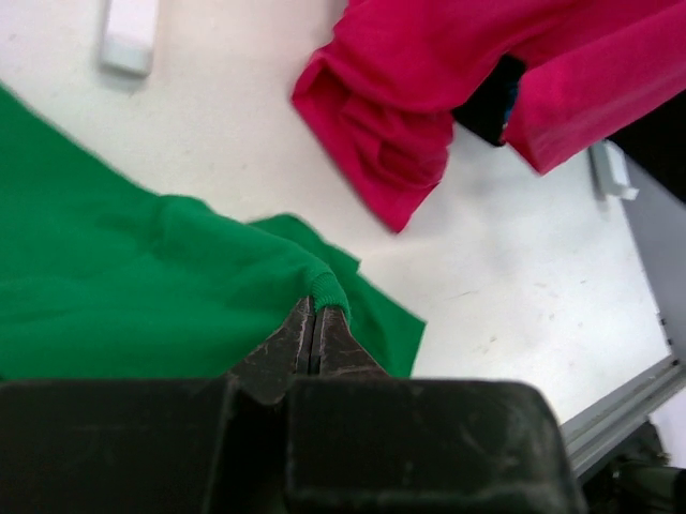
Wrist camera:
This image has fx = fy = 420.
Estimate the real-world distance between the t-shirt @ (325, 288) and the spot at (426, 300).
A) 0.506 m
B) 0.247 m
B
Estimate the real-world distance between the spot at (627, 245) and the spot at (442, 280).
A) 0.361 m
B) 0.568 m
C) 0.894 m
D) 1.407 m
A
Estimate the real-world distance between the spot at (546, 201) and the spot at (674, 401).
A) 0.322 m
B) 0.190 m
A
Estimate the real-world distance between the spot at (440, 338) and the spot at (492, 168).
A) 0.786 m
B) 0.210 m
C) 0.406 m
B
